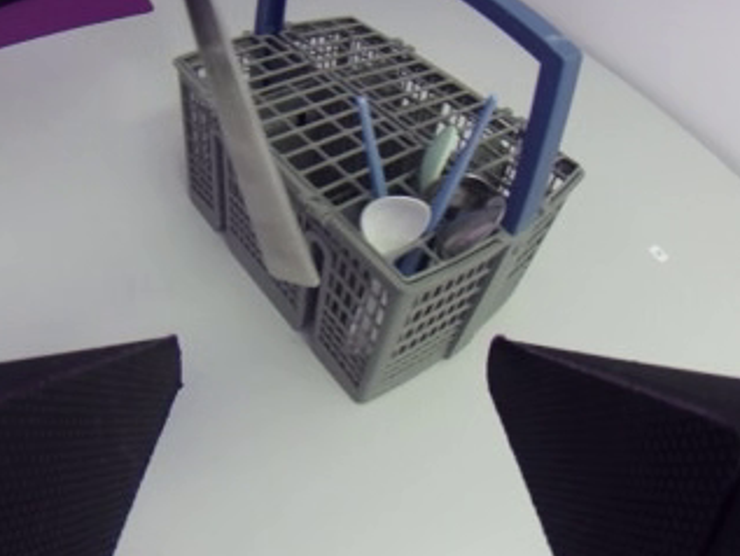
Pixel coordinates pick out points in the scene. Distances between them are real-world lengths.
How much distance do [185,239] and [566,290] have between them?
0.931ft

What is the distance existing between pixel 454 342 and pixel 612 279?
0.18 metres

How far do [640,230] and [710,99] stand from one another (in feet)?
0.96

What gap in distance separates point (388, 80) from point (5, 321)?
29.5cm

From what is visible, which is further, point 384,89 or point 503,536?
point 384,89

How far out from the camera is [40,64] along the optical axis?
48.2 cm

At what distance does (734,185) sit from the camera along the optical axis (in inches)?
21.10

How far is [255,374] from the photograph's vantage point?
305mm

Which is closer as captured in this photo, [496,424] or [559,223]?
[496,424]

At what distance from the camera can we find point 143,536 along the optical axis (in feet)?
0.76

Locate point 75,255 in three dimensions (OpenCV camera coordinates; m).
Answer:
(-0.206, -0.011, 0.334)

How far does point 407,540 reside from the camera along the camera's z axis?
0.26 meters

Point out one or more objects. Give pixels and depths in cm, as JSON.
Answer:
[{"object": "white spoon", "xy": [398, 223], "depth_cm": 21.4}]

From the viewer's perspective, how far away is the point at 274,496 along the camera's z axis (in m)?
0.26

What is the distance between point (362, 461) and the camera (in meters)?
0.28

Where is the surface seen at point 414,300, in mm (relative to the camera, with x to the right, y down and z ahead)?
(19, 9, 223)

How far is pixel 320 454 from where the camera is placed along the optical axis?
11.08 inches

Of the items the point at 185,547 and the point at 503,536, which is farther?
the point at 503,536
